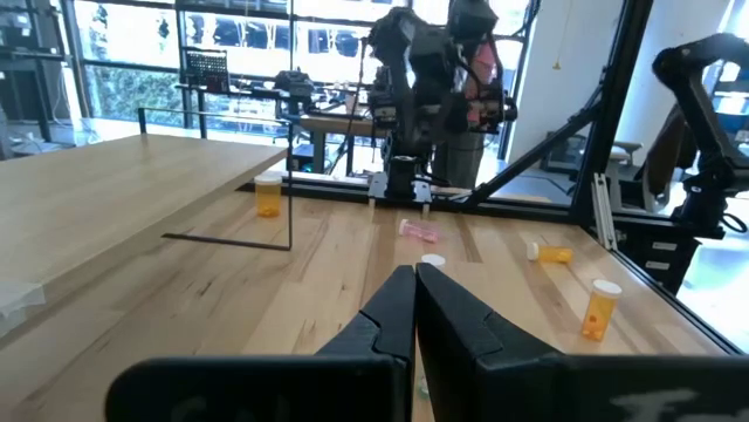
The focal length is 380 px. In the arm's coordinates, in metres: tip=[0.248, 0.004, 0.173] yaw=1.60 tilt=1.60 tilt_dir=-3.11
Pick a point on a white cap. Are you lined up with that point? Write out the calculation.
White cap: at (606, 288)
Spot straight below the gripper: below the picture
Error right in the picture ~ 0.234 m
Error up in the picture ~ 0.245 m
Picture right, in the arm's axes = (cos(yaw), sin(yaw)) = (cos(1.60), sin(1.60)) = (-0.029, 1.000)
Picture up, in the arm's axes = (-sin(yaw), cos(yaw)) = (-1.000, -0.029)
Move = error right * picture right + error up * picture up = 0.234 * (-0.029, 1.000) + 0.245 * (-1.000, -0.029) = (-0.252, 0.227) m
New position = tip + move = (0.248, 0.004) + (-0.252, 0.227) = (-0.004, 0.231) m
Distance to move = sqrt((-0.252)**2 + 0.227**2) = 0.339 m
Lined up (within 0.02 m)? 0.339 >= 0.02, so no
